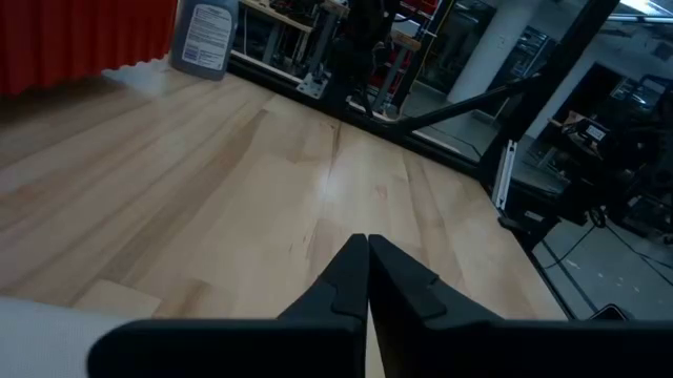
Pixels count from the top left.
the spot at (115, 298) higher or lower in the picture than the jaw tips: Lower.
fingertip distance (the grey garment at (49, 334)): 6.1 in.
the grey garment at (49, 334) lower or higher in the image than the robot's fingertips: Lower.
